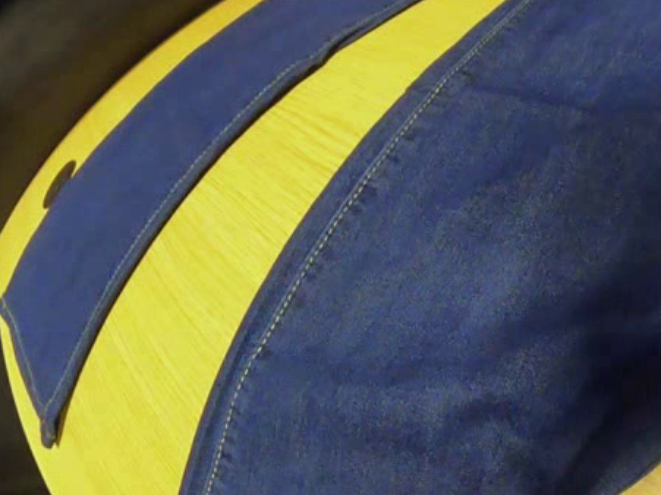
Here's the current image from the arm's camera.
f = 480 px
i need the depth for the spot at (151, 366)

Approximately 22.7 cm.

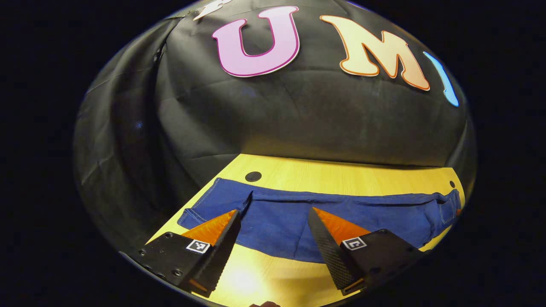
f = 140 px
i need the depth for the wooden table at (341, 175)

Approximately 37.6 cm.

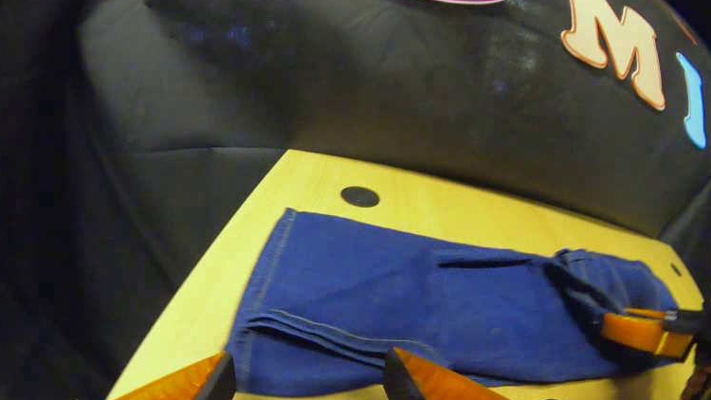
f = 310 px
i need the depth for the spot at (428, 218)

Approximately 40.4 cm.

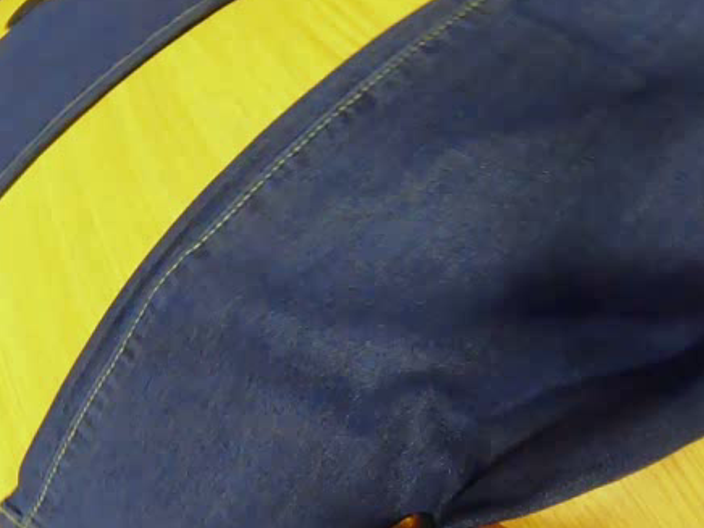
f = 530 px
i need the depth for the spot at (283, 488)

Approximately 14.0 cm.

